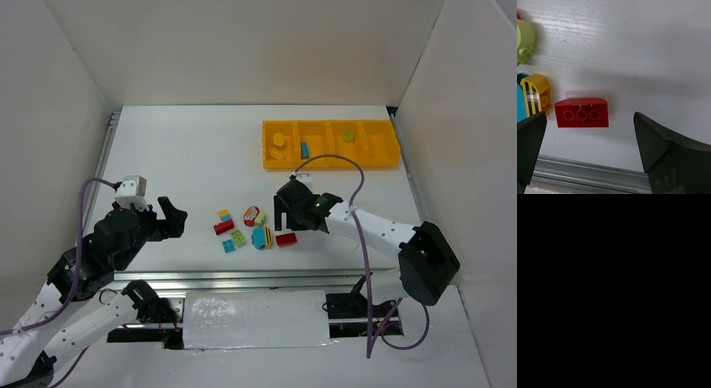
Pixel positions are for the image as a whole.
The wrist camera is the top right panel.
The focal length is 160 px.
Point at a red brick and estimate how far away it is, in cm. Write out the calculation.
Location: (580, 113)
Edges: (555, 113), (608, 112)
Size in pixels = sqrt((608 - 555)^2 + (113 - 112)^2) = 53 px
Actual size: about 6.3 cm
Depth = focal length * actual size / size in pixels = 160 * 6.3 / 53 = 19.0 cm
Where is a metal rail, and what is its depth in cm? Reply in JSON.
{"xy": [596, 174], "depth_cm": 25.5}
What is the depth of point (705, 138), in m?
0.202
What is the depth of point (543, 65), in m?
0.196
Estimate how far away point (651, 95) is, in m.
0.192
